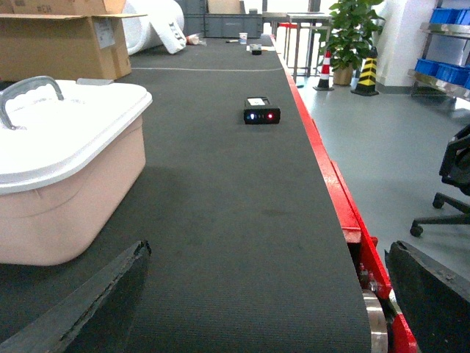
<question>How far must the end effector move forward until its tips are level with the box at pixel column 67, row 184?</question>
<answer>196 millimeters more.</answer>
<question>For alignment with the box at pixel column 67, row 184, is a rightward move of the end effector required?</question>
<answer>No.</answer>
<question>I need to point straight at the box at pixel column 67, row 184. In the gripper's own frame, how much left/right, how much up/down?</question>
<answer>You'd move 202 millimeters to the left and 93 millimeters down.</answer>
